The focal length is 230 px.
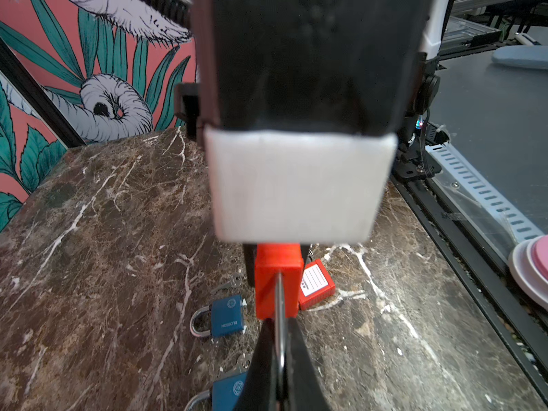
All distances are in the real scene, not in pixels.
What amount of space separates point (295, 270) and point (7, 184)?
0.710m

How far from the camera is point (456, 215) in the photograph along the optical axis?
1.043 ft

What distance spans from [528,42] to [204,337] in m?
1.017

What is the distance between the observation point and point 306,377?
0.065 m

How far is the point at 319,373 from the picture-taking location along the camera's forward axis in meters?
0.231

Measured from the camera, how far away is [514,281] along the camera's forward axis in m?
0.257

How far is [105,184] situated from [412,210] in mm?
579

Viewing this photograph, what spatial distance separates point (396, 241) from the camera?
309mm

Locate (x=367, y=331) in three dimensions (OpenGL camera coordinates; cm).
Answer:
(10.1, -12.6, -24.8)

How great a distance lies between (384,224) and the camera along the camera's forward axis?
1.076ft

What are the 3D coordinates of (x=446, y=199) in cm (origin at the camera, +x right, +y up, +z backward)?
(25.8, 0.9, -33.8)

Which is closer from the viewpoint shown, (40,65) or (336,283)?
(336,283)

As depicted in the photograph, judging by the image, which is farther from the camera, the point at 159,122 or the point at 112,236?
the point at 159,122

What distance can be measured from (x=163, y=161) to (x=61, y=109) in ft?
1.198

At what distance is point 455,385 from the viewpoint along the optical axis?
211mm

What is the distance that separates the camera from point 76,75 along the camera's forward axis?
0.571 meters

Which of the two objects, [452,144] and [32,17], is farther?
[32,17]
